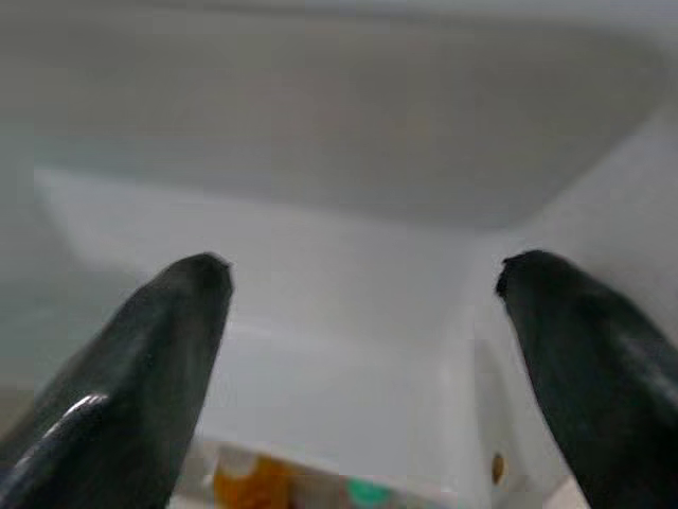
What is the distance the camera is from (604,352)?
0.208ft

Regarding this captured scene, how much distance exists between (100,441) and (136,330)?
0.62 inches

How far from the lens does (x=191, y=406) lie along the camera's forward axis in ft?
0.25

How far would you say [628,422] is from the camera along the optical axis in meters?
0.06

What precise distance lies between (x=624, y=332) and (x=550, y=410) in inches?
0.94

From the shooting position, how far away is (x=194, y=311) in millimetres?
78

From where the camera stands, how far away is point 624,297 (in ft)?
0.22

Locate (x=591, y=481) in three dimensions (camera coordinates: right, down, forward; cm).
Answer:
(4.0, 3.7, 6.7)

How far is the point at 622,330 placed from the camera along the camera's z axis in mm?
63

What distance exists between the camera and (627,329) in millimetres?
63

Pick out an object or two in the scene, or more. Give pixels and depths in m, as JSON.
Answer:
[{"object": "orange bottle", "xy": [245, 483], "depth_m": 0.350}]

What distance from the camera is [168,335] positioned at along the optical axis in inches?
2.63

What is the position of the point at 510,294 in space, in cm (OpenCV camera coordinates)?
(3.8, 1.0, 9.3)
